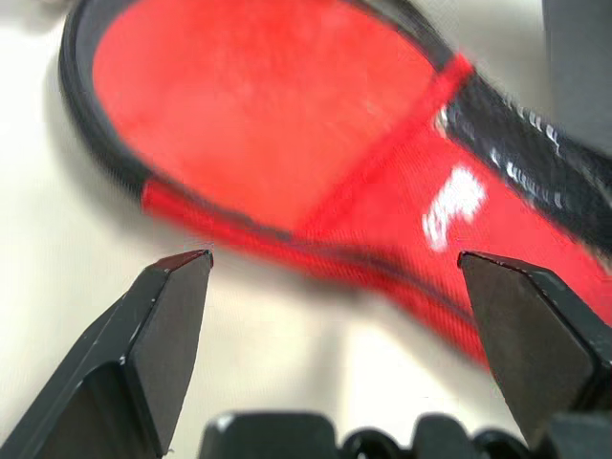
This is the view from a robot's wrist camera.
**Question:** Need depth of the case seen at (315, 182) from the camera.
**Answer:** approximately 14.9cm

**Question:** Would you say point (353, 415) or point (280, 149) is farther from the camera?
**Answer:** point (280, 149)

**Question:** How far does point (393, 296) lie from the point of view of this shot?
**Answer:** approximately 14.0cm

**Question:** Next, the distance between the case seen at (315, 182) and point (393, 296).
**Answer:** approximately 5.3cm

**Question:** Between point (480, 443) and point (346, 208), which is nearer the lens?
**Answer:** point (480, 443)

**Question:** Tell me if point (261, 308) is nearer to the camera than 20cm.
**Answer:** yes

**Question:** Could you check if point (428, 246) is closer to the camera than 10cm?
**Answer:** no

